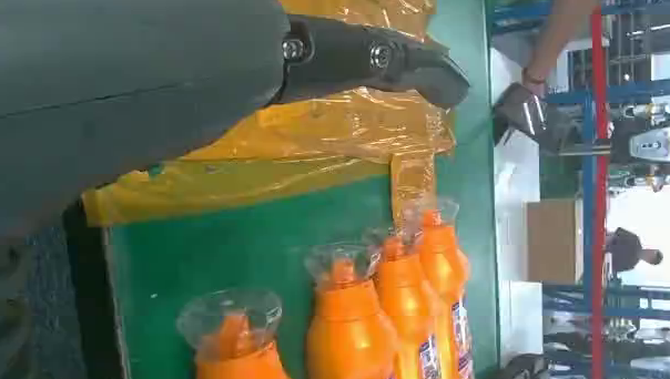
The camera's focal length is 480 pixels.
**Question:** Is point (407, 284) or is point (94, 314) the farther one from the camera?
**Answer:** point (407, 284)

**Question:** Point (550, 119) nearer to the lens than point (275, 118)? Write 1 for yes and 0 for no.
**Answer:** 0

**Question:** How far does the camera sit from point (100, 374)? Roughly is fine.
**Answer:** 11 in

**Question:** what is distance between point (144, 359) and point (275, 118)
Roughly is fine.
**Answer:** 7 in

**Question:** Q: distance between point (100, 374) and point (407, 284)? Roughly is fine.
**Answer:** 11 in

